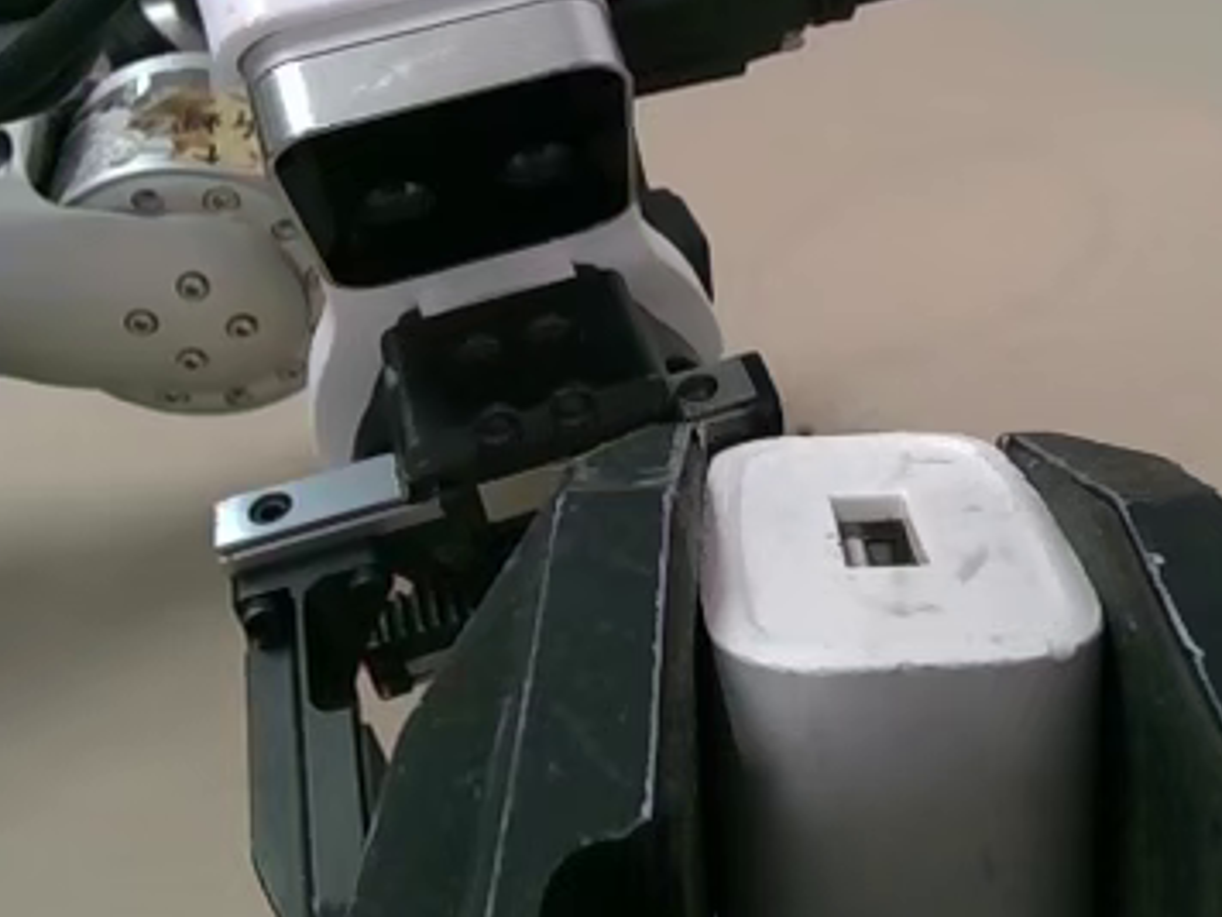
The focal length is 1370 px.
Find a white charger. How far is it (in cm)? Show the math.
Pixel: (904, 695)
Endpoints: (722, 771), (1096, 771)
Apparent span = 1096 - 722 = 374 px
Real span: about 2.0 cm
Depth = focal length * real span / apparent span = 1370 * 2.0 / 374 = 7.3 cm
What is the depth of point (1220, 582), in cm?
7.1
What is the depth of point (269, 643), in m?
0.159
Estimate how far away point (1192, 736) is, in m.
0.064
